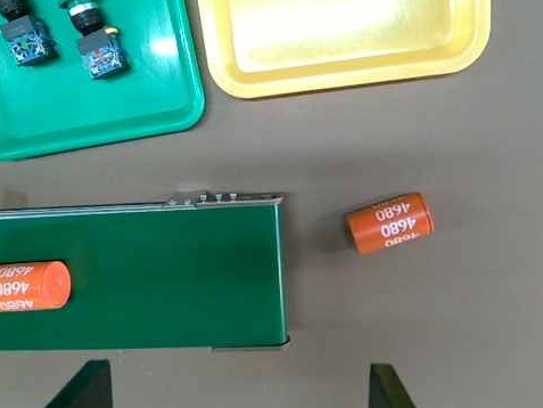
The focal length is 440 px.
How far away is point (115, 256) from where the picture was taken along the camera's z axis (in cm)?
43.7

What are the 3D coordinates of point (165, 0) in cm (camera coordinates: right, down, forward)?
(-10.5, -20.2, 44.0)

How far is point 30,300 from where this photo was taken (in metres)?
0.414

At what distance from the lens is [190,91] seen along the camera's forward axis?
0.447 meters

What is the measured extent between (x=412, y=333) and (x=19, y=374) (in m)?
0.500

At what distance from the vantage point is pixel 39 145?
466 mm

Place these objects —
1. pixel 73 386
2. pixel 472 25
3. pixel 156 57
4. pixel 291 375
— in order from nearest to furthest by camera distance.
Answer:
1. pixel 73 386
2. pixel 472 25
3. pixel 156 57
4. pixel 291 375

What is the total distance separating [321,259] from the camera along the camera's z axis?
49.8 centimetres

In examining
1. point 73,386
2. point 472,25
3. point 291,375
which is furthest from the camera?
point 291,375

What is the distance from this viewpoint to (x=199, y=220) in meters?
0.423

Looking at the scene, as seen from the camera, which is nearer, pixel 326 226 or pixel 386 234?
pixel 386 234

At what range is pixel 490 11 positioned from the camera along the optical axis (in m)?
0.423

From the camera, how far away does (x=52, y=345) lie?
1.528ft

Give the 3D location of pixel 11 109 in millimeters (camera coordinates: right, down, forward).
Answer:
(-282, -102, 478)

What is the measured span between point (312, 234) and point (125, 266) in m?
0.200

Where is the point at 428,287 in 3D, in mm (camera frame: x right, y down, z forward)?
(179, 95, 498)

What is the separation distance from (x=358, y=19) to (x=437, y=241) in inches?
9.73

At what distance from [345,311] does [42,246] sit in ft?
1.096

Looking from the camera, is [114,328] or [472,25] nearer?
[472,25]

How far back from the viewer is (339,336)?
1.705 feet

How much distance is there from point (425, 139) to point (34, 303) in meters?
0.420

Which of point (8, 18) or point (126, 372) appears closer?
point (8, 18)

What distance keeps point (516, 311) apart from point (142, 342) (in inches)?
16.47
